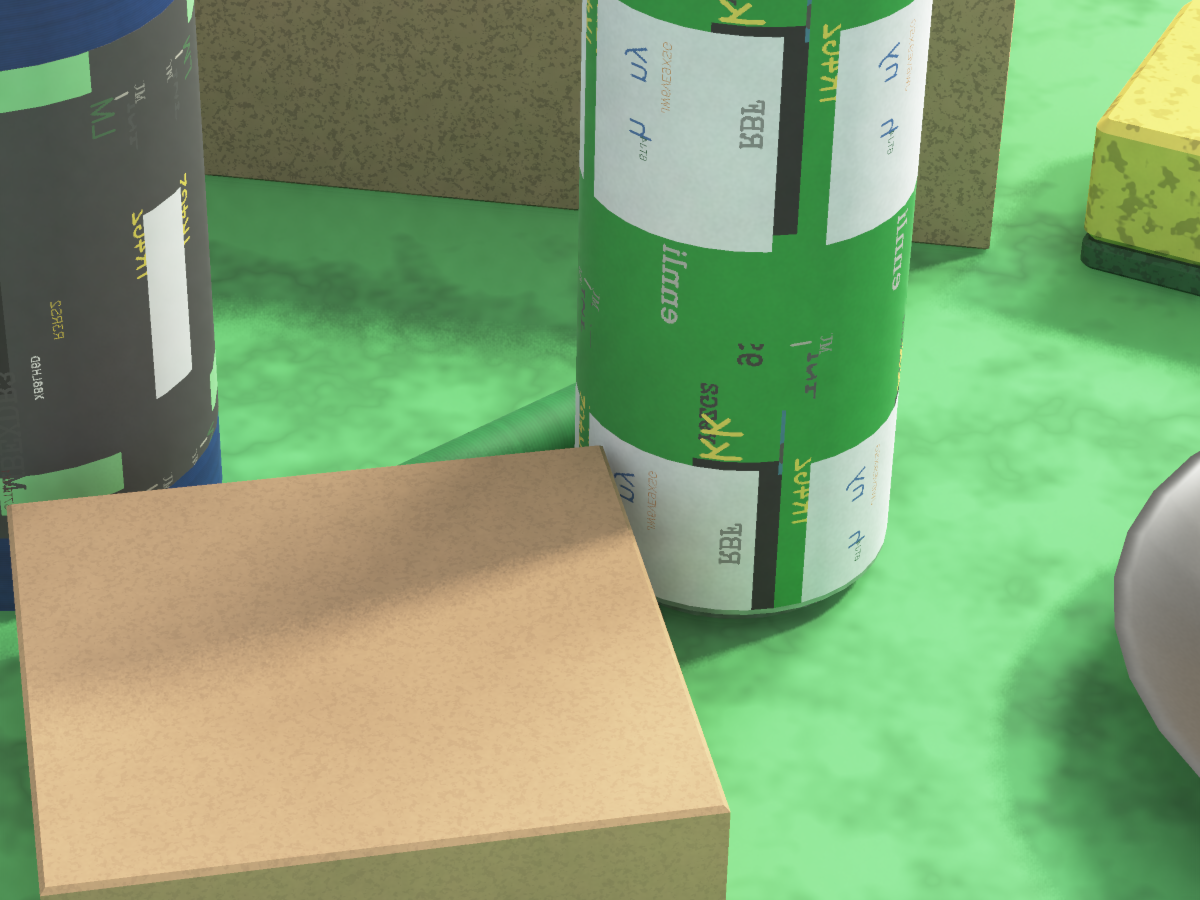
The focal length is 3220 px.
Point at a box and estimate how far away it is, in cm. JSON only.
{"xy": [360, 692], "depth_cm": 46.7}
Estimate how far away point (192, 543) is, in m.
0.49
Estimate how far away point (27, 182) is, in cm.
48.5
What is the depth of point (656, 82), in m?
0.47
